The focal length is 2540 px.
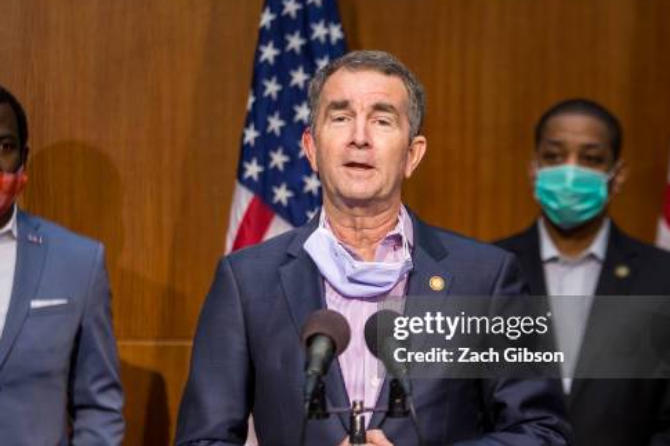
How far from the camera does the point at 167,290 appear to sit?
30.6 ft

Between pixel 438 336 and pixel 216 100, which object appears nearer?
pixel 438 336

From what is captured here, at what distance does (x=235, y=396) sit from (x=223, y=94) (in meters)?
3.99

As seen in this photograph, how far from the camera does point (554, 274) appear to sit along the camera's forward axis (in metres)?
8.26

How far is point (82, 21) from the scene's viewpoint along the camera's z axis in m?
9.17

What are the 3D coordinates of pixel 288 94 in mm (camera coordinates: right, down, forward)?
(-159, -435, 8612)

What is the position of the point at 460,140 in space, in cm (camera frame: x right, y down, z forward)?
(47, -31, 953)

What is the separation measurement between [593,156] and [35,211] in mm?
2117

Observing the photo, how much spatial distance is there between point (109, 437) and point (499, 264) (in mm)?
1998

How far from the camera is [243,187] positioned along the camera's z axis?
864 cm

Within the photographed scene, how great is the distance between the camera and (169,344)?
30.5 ft

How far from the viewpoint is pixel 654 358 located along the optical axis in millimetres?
7788

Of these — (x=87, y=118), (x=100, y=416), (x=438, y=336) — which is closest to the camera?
(x=438, y=336)

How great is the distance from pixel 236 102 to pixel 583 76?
4.28 ft

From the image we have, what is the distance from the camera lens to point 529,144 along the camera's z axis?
375 inches

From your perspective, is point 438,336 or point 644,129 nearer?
point 438,336

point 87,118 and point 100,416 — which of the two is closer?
point 100,416

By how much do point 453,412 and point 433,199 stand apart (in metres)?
4.14

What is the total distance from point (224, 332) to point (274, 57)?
324cm

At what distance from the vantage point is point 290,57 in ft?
28.4

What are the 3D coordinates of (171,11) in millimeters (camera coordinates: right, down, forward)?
(-594, -771, 9265)

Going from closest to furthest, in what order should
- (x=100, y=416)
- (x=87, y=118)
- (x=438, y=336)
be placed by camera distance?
(x=438, y=336), (x=100, y=416), (x=87, y=118)

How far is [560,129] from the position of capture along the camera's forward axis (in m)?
8.38
